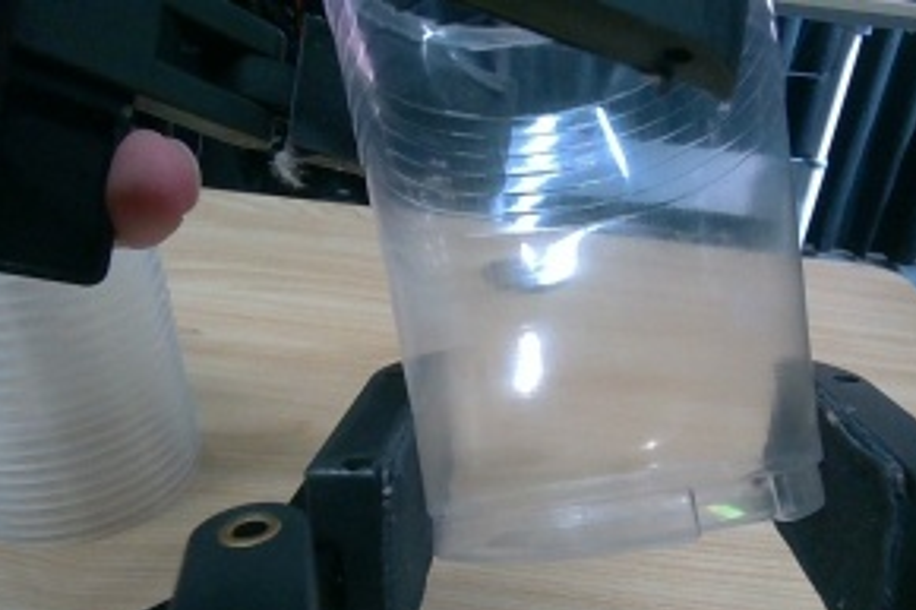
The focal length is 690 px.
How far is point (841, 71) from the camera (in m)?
1.423
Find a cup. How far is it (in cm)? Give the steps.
Pixel: (582, 197)
Opposite edges: (389, 285), (797, 244)
Apparent size = sqrt((797 - 389)**2 + (285 - 244)**2) = 410 px
True size ~ 5.1 cm
Distance from the camera = focal length * true size / apparent size = 690 * 5.1 / 410 = 8.6 cm
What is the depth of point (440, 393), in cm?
8.4
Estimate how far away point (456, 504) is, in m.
0.084
